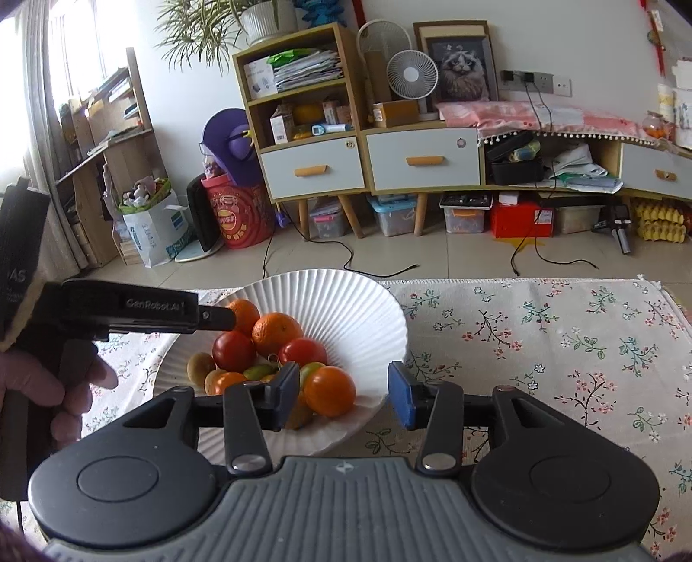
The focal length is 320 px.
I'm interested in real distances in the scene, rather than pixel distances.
The estimated distance from the point at (x=225, y=54) to the point at (x=231, y=341) is 134 centimeters.
The point at (x=143, y=370) has a depth from the camera of 30 centimeters.
Judging by eye, the point at (x=231, y=341) is 25 centimeters from the camera.
Of the point at (x=424, y=164) and the point at (x=414, y=217), the shallower in depth is the point at (x=424, y=164).
Of the point at (x=330, y=311) and the point at (x=102, y=154), the more distant from the viewpoint is the point at (x=102, y=154).
